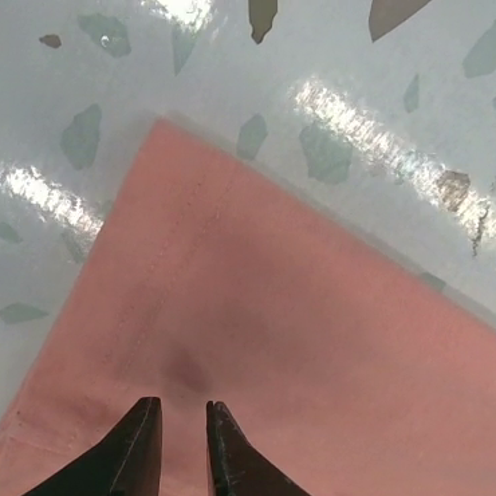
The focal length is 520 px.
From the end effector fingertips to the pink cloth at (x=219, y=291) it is four centimetres.
